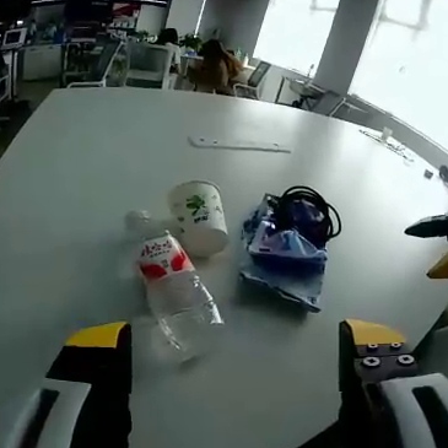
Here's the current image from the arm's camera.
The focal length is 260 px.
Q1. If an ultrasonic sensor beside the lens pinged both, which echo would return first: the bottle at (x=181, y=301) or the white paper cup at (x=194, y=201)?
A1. the bottle

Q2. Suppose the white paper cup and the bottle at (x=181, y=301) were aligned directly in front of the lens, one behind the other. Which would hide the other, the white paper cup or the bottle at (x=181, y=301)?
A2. the bottle

